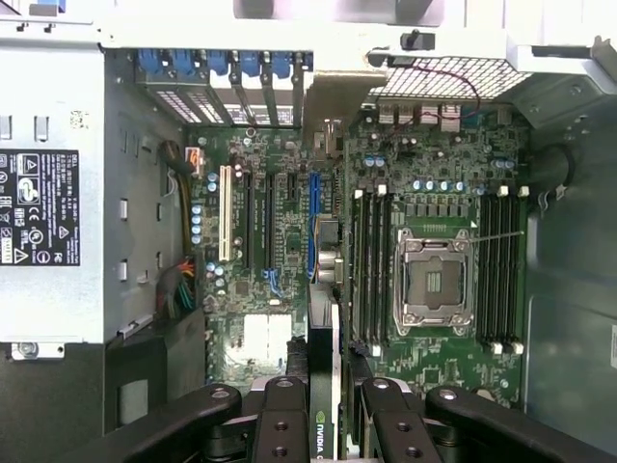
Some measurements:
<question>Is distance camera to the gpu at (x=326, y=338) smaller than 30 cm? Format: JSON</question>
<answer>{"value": true}</answer>
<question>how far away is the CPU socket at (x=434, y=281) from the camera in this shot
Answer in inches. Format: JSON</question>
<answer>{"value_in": 14.2}</answer>
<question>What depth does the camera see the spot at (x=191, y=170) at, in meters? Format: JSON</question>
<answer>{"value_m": 0.310}</answer>
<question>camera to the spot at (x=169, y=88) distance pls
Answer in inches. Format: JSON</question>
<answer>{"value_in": 9.9}</answer>
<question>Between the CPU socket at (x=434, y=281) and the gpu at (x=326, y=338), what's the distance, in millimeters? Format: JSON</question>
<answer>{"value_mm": 255}</answer>
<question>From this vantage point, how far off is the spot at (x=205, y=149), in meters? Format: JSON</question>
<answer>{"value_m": 0.354}</answer>
